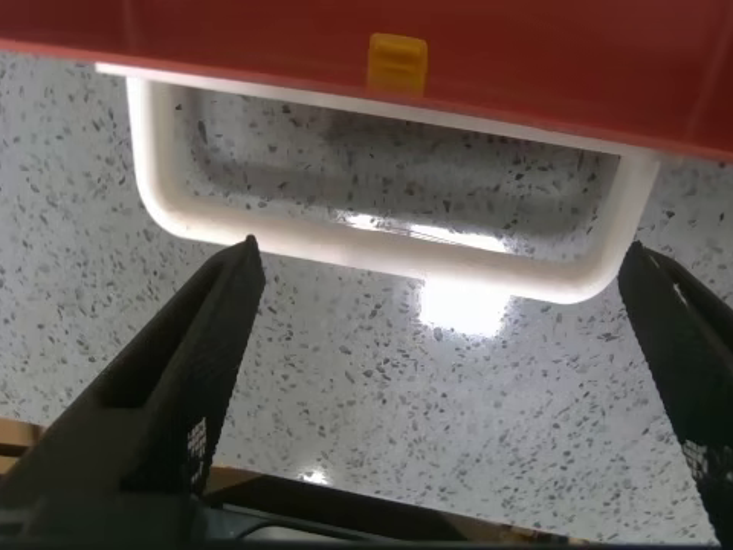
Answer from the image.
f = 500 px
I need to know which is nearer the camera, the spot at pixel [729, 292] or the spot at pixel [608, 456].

spot at pixel [729, 292]

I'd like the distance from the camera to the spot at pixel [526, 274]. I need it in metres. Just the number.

0.147

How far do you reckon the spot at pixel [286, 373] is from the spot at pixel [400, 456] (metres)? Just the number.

0.065

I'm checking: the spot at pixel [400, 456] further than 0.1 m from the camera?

yep

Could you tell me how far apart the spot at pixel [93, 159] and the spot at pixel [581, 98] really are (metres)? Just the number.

0.177

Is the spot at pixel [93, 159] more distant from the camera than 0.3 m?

nope

